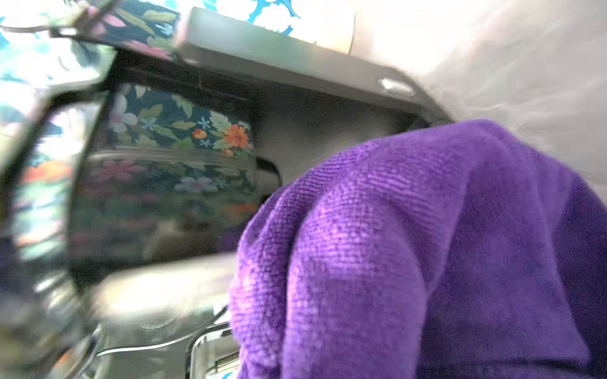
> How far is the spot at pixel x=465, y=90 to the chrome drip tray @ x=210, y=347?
approximately 38.0 cm
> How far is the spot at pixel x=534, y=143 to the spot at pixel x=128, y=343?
approximately 39.1 cm
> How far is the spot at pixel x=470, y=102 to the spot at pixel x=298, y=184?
approximately 16.3 cm
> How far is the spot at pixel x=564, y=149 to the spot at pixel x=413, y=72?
approximately 12.8 cm
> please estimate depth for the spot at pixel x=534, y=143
approximately 12.7 cm
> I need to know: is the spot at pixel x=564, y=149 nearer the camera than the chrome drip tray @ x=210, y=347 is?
yes
